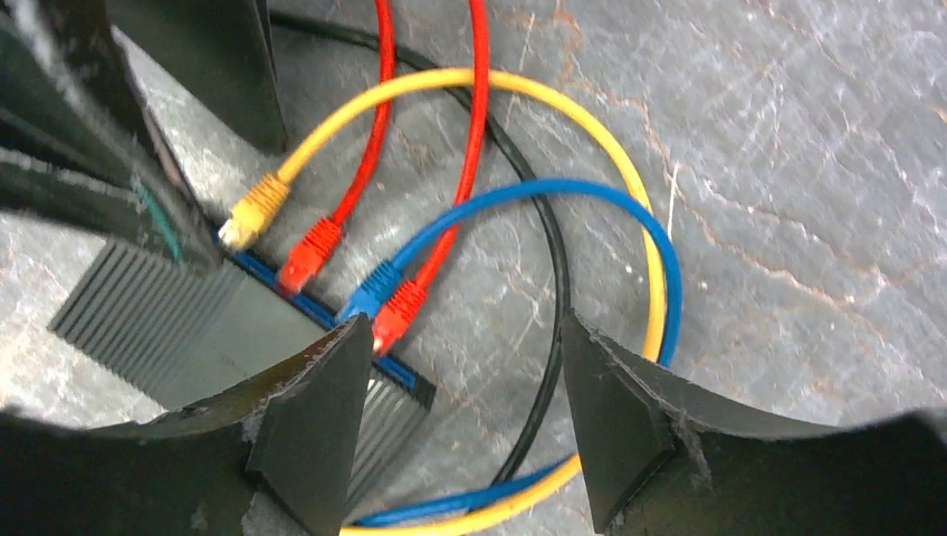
Query: Along the viewing direction, how far away is the red plug near (314, 248)?
Result: Approximately 19.5 cm
Query: The yellow plug near (255, 211) on the left side of the tool?
Result: Yes
Query: Does the red plug near (314, 248) lie on the left-hand or right-hand side of the gripper?
Result: Left
Query: What advance is still needed to bring the fingertips level with the yellow plug near (255, 211)?
Result: Approximately 5.8 cm
